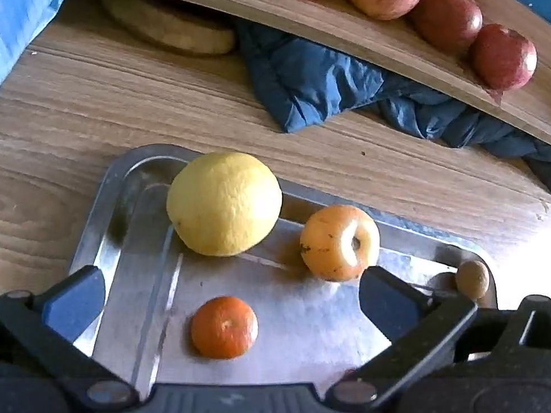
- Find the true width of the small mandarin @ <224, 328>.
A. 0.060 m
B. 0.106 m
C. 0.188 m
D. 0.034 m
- D.
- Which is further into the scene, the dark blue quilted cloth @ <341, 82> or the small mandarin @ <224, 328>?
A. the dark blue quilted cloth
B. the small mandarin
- A.
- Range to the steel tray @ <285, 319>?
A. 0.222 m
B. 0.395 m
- A.
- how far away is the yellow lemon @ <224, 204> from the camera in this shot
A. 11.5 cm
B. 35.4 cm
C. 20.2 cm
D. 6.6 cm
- C.
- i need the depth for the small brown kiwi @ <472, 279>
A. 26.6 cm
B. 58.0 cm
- A.
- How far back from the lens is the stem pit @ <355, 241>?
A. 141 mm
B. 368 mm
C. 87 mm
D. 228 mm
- D.
